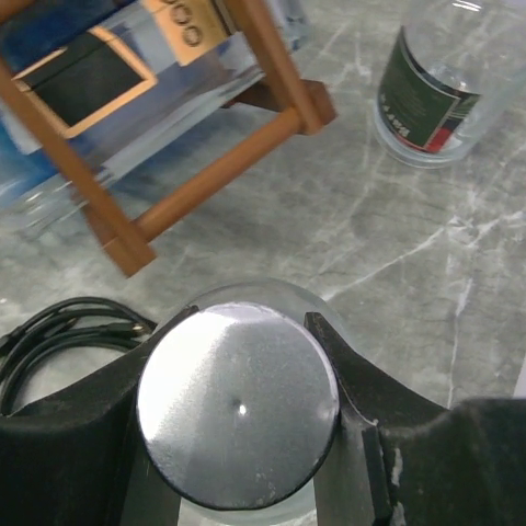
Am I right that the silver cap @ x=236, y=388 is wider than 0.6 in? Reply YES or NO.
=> YES
